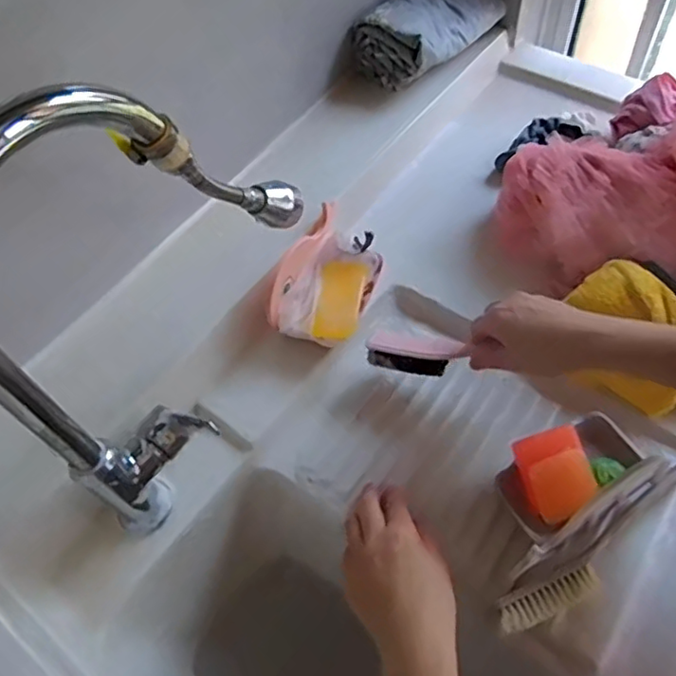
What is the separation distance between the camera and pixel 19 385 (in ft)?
1.27

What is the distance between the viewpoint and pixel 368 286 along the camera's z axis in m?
0.66

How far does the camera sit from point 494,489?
54.7cm

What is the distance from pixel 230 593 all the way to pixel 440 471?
27.5 centimetres

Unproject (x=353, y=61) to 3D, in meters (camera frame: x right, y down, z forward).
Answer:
(0.020, -0.361, 0.779)

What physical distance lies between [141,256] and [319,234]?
18.8cm

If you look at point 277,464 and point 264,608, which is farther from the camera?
point 264,608

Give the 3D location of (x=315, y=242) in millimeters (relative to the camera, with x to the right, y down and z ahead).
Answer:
(-25, -105, 662)

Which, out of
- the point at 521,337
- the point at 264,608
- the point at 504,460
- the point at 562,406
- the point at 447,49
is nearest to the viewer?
the point at 521,337

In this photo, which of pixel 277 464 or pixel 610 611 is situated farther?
pixel 277 464

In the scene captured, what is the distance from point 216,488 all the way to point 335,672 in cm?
24.3

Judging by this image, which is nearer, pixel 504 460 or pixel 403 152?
pixel 504 460

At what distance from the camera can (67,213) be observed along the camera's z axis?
21.60 inches

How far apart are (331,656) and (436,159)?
0.60 metres

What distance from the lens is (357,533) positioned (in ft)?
1.70

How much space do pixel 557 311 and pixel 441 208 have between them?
31.4 centimetres

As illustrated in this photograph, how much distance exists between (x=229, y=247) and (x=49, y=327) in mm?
199

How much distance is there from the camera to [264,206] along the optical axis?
1.699ft

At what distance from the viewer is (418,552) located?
0.49 metres

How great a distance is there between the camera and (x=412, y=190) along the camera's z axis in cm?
78.1

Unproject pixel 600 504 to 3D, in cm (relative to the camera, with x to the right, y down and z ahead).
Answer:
(22.3, 14.1, 52.1)

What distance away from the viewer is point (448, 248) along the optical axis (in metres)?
0.70

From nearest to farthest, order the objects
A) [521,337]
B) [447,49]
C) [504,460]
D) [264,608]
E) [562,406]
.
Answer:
[521,337]
[504,460]
[562,406]
[264,608]
[447,49]
